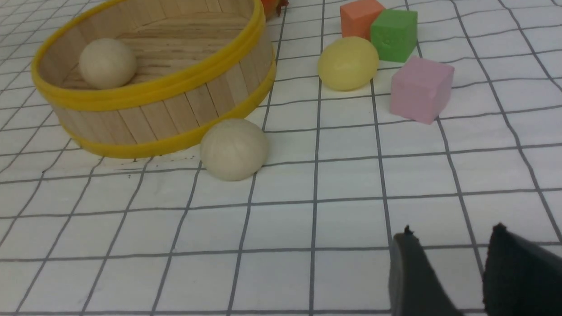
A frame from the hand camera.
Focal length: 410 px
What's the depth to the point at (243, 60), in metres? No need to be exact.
0.35 metres.

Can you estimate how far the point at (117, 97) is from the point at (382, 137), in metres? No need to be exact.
0.21 metres.

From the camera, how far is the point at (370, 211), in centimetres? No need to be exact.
27 centimetres.

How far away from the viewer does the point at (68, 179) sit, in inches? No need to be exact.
14 inches.

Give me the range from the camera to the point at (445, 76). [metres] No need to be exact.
0.30 metres.

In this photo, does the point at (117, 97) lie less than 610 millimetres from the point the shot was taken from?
Yes.

